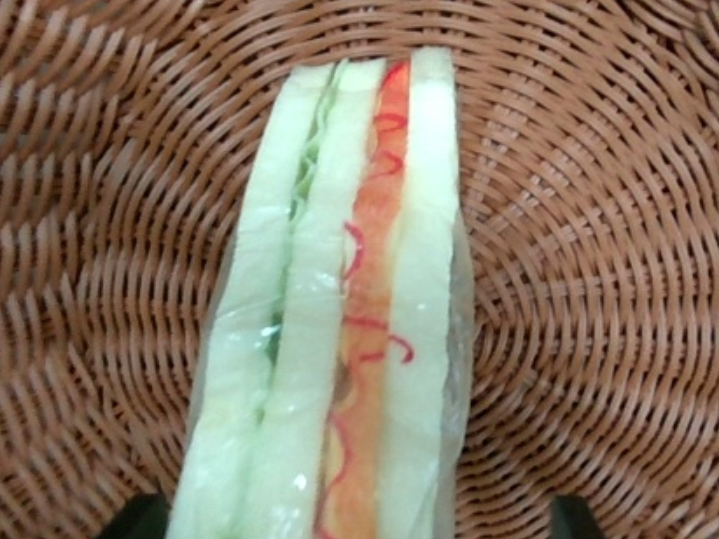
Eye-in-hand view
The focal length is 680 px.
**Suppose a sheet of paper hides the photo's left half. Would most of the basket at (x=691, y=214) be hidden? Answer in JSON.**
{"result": "no"}

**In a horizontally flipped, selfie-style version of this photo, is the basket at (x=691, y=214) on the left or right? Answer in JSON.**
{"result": "left"}

